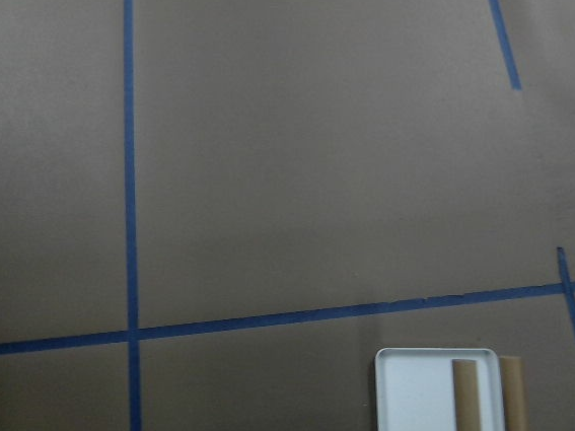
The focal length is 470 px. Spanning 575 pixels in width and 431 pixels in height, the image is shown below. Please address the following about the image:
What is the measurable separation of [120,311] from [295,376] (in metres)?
0.170

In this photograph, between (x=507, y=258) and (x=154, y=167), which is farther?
(x=154, y=167)

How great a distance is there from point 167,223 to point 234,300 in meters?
0.099

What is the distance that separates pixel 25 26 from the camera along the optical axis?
1.693ft

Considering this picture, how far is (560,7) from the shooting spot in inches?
19.88

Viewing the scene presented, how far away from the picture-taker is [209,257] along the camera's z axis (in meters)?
0.448

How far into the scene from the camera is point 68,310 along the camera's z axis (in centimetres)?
43.9

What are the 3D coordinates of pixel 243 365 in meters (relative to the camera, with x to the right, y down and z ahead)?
(-0.039, 0.133, 0.423)

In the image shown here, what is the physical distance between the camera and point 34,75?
19.70 inches

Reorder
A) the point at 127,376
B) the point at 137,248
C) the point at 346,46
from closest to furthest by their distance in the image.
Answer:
the point at 127,376, the point at 137,248, the point at 346,46

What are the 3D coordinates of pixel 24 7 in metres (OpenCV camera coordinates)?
(-0.289, -0.229, 0.522)

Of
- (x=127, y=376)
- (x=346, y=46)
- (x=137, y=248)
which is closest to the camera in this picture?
(x=127, y=376)

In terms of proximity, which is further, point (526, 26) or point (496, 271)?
point (526, 26)

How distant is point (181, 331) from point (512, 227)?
32.7 cm

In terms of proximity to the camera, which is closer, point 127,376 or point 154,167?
point 127,376

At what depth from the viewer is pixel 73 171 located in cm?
47.3

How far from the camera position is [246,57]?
0.500 metres

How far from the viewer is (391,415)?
40.8 centimetres

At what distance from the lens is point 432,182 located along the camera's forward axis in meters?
0.461

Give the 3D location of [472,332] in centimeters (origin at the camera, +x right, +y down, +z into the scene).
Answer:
(16.7, 10.6, 42.4)

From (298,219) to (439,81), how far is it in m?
0.209

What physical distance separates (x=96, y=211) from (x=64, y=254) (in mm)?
49

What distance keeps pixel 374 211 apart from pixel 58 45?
1.244ft
